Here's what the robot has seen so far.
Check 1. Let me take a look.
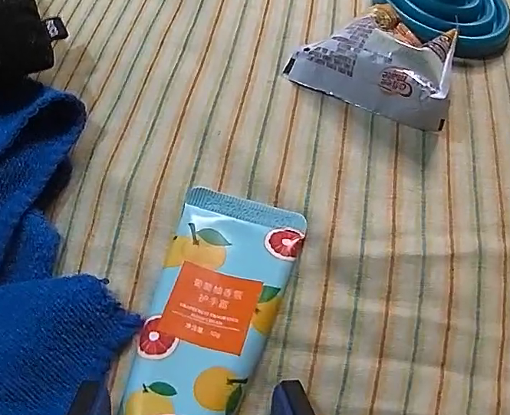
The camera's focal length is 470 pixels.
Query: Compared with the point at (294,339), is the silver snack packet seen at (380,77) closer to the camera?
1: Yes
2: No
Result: 2
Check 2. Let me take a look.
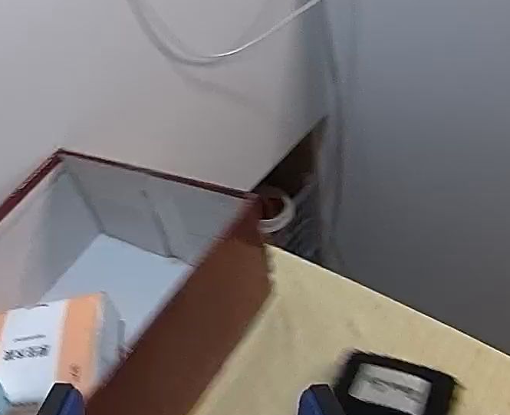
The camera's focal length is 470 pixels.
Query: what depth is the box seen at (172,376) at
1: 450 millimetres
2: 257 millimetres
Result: 2
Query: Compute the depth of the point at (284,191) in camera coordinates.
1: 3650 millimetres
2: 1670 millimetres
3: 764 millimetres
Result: 3
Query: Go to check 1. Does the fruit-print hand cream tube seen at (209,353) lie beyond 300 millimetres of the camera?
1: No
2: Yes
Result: 1
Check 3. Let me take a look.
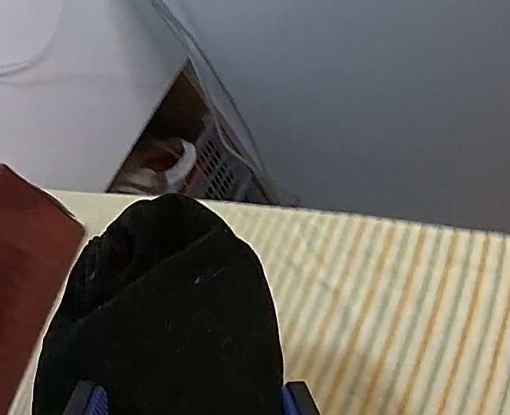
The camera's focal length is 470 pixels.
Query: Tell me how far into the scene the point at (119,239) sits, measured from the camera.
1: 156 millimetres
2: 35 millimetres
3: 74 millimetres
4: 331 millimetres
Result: 1
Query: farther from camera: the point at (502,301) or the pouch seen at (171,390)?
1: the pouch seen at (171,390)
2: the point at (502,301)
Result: 2
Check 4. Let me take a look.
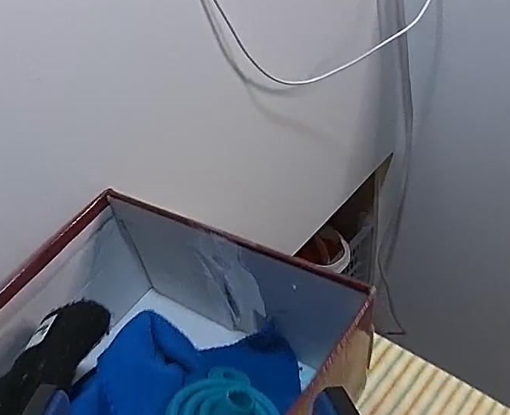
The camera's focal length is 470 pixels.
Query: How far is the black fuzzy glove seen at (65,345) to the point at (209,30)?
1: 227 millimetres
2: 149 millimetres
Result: 1
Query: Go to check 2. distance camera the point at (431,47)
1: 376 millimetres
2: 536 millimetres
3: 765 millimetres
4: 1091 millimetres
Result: 2
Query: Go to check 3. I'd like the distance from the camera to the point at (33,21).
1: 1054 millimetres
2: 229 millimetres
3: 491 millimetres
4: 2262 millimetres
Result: 3
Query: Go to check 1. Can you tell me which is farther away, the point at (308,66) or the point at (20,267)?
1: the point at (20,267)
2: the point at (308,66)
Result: 2
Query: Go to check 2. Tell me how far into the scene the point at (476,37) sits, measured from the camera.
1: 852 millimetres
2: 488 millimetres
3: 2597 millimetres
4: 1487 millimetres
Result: 2
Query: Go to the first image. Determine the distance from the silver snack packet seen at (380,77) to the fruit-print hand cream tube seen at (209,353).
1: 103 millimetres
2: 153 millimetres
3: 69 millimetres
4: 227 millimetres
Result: 1
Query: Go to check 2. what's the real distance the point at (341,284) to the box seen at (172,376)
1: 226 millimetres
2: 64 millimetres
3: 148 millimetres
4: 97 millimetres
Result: 3
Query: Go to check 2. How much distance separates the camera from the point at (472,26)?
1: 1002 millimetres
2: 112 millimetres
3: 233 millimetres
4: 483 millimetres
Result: 4
